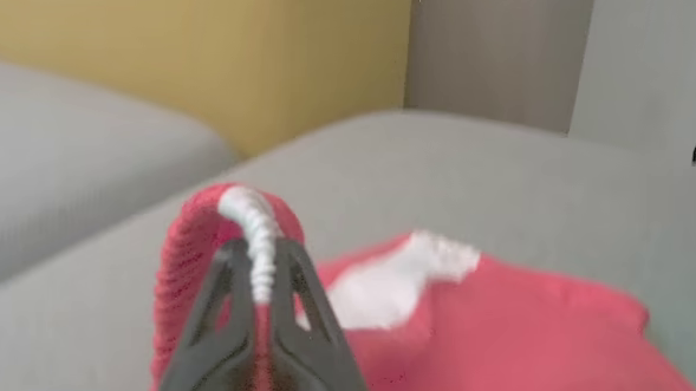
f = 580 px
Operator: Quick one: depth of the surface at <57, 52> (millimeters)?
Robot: Estimated at 1007 millimeters.
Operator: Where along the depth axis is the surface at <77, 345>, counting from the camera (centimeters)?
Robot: It's about 29.7 centimeters away.
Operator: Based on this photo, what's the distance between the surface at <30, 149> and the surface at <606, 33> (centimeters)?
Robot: My estimate is 92.9 centimeters.
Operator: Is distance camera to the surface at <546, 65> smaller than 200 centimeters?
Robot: Yep
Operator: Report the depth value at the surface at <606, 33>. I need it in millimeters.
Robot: About 1048 millimeters from the camera.
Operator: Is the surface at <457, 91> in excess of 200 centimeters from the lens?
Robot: Nope
